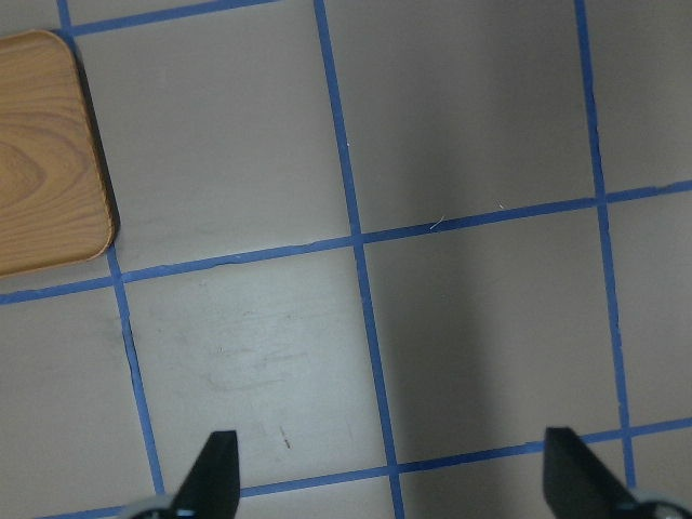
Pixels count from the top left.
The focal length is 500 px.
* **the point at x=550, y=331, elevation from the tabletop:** 0.000 m
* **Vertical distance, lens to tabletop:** 0.493 m
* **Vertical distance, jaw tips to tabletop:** 0.338 m
